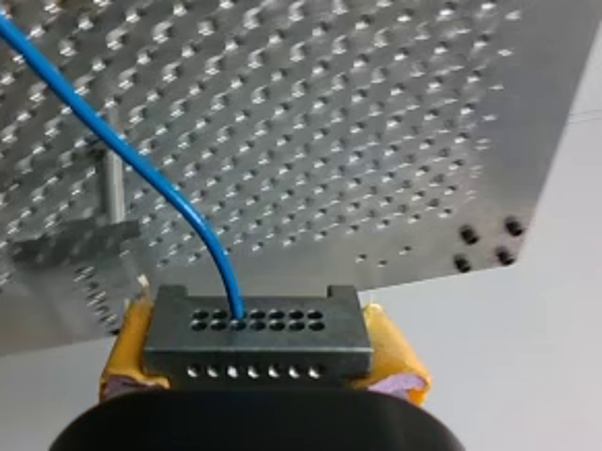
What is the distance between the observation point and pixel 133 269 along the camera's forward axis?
1.223ft

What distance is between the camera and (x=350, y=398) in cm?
8.4

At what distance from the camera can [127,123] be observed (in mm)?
296

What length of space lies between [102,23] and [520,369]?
47.8 centimetres

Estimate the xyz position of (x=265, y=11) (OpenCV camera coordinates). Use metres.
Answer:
(-0.016, -0.093, 0.273)

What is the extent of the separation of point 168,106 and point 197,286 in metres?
0.142

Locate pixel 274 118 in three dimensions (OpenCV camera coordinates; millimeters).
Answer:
(-14, -54, 316)

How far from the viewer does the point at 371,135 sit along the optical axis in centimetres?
34.4

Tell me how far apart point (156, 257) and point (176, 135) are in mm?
92

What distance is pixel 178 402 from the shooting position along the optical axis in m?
0.081

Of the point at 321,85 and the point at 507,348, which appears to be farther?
the point at 507,348

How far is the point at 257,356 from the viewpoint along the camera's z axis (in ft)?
0.361

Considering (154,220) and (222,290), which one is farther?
(222,290)

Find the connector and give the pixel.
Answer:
(257, 334)

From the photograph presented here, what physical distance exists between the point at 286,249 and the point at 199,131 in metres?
0.111

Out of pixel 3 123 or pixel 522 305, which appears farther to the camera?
pixel 522 305

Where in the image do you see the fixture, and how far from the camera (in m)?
[75,247], 0.347 m

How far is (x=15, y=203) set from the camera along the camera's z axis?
31.5 cm

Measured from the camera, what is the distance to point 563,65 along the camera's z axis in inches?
13.28
